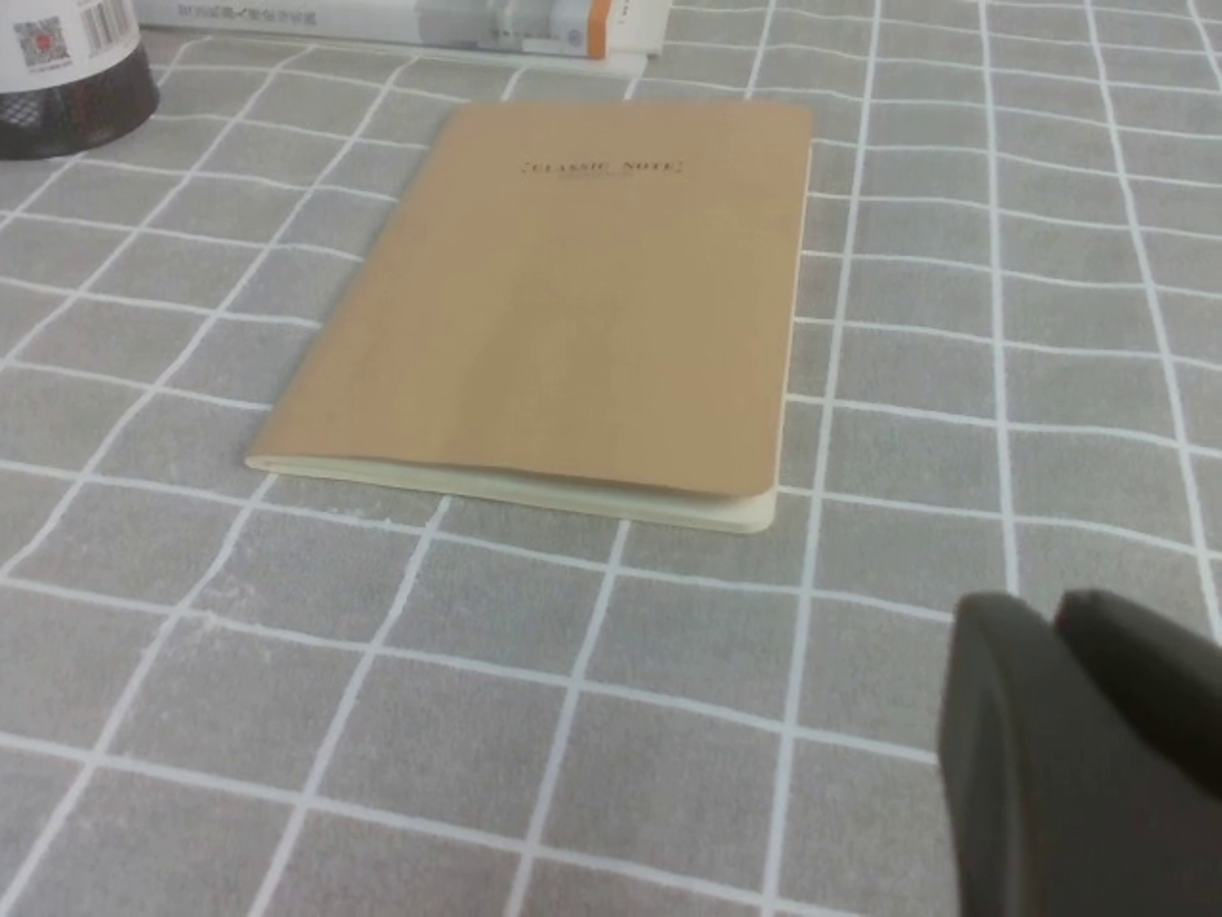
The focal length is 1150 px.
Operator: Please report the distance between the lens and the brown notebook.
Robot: 351 mm
